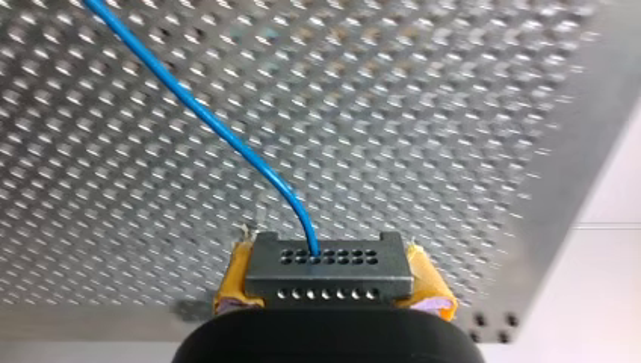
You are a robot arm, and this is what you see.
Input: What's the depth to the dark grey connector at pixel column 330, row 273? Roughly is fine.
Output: Around 0.11 m
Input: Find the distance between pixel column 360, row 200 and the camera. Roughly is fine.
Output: Around 0.34 m
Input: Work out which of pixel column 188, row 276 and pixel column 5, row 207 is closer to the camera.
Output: Pixel column 5, row 207
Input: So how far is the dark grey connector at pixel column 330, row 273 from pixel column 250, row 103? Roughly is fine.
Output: Around 0.20 m
